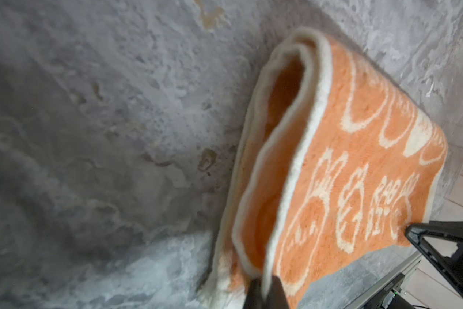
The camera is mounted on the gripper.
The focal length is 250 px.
[request] Sideways move to line up with the orange bunny towel at pixel <358, 161>, please. Use a full sentence.
[reply] Compared with the fingertips, the orange bunny towel at pixel <358, 161> sits off to the side by 2 inches to the right.
[request] Going by the picture from the wrist, should the gripper shift up or shift down to point at the orange bunny towel at pixel <358, 161>? Use a full sentence.
[reply] In this camera frame, the fingers aim at the orange bunny towel at pixel <358, 161> once they move up.
